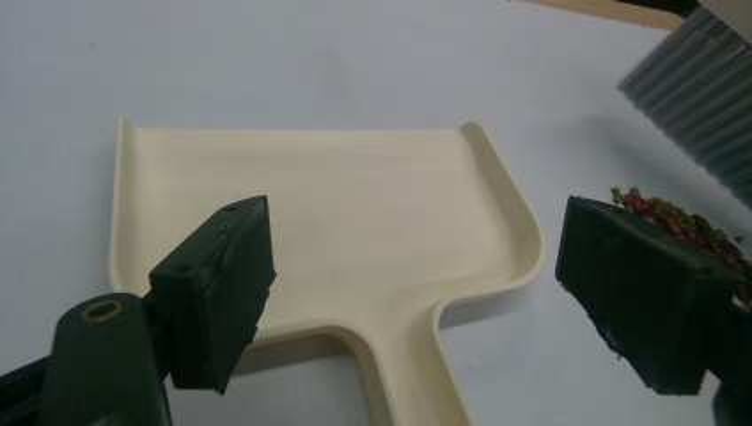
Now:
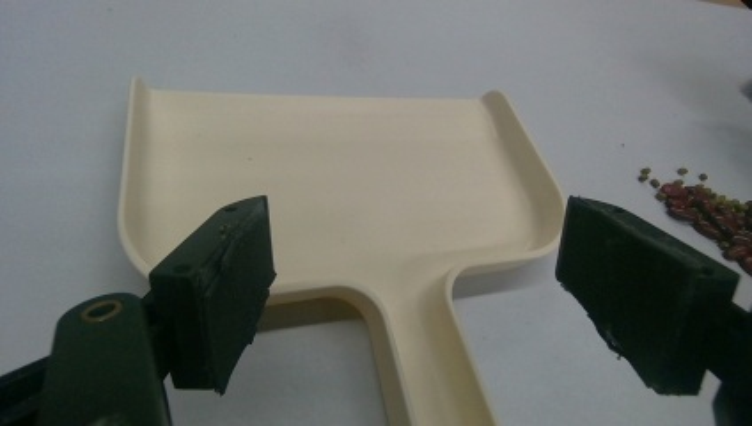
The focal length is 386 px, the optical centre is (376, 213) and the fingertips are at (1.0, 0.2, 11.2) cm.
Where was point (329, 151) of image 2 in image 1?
[314, 184]
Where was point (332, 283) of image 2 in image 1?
[320, 320]
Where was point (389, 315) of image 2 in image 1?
[378, 349]
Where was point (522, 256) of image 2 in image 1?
[503, 286]
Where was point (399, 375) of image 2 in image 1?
[390, 410]
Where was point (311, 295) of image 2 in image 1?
[300, 333]
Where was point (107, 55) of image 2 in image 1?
[92, 94]
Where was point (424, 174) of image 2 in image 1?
[407, 206]
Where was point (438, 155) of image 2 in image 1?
[420, 186]
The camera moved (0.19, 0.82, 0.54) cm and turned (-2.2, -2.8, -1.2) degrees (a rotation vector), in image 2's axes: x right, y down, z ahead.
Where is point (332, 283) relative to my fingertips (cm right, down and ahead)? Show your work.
Same point in image 1: (320, 320)
Lens distortion: small
Corrected for the turn = (320, 320) rotated by (2.2, 2.8, 1.2) degrees = (338, 303)
Disparity in y = 303 - 283 = 20 px
Pixels from centre = 303 - 213 = 90 px
Depth = (focal length * move down - pixels from centre * move ahead) / disparity = (386 * 0.82 - 90 * 0.54) / 20 = (316.52 - 48.6) / 20 = 267.92 / 20 = 13.4 cm
Right of the camera = (x - centre x) * depth / focal length = (332 - 376) * 13.4 / 386 = -1.5 cm
Down from the camera = (y - centre y) * depth / focal length = (283 - 213) * 13.4 / 386 = 2.4 cm
From the fingertips = (right, down, depth) - fingertips = (-1.5, 2.4, 13.4) - (1.0, 0.2, 11.2) = (-2.5, 2.2, 2.2) cm
If I closed now, would that point be between the fingertips? no
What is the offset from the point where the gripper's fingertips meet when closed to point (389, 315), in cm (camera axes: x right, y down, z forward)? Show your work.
Same point in image 1: (378, 349)
Lens distortion: small
Corrected for the turn = (378, 349) rotated by (2.2, 2.8, 1.2) degrees = (394, 333)
Disparity in y = 333 - 315 = 18 px
Pixels from centre = 333 - 213 = 120 px
Depth = (focal length * move down - pixels from centre * move ahead) / disparity = (386 * 0.82 - 120 * 0.54) / 18 = (316.52 - 64.8) / 18 = 251.72 / 18 = 14.0 cm
Right of the camera = (x - centre x) * depth / focal length = (389 - 376) * 14.0 / 386 = 0.5 cm
Down from the camera = (y - centre y) * depth / focal length = (315 - 213) * 14.0 / 386 = 3.7 cm
From the fingertips = (right, down, depth) - fingertips = (0.5, 3.7, 14.0) - (1.0, 0.2, 11.2) = (-0.5, 3.5, 2.8) cm
If I closed now, would that point be between the fingertips? no
